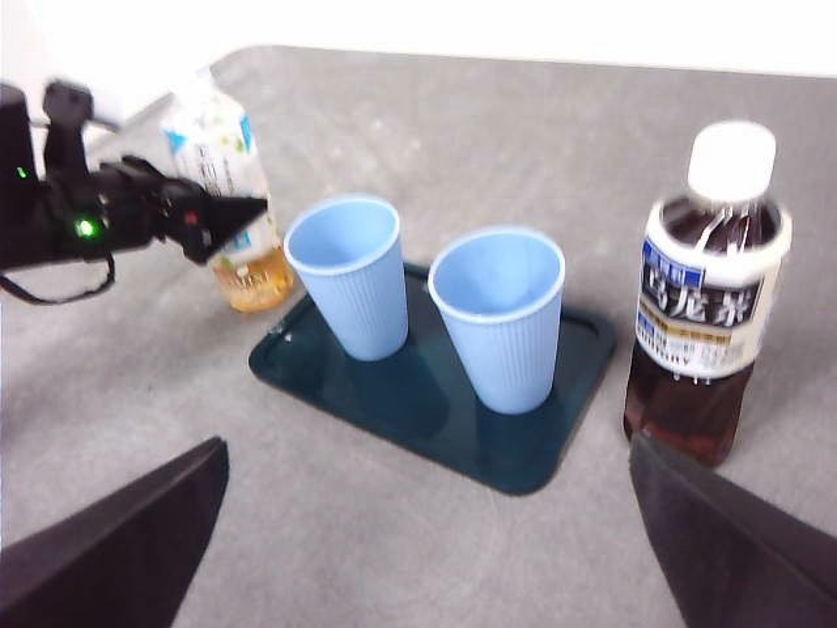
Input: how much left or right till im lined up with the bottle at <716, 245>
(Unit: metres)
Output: Estimate: 0.12 m right.
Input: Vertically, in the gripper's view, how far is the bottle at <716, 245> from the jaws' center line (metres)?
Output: Estimate: 0.01 m up.
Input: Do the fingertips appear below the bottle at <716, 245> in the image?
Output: Yes.
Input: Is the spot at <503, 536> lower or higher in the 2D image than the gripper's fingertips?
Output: In the 2D image, the spot at <503, 536> appears lower than the gripper's fingertips.
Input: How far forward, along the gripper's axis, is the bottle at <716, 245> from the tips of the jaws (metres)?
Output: About 0.14 m.
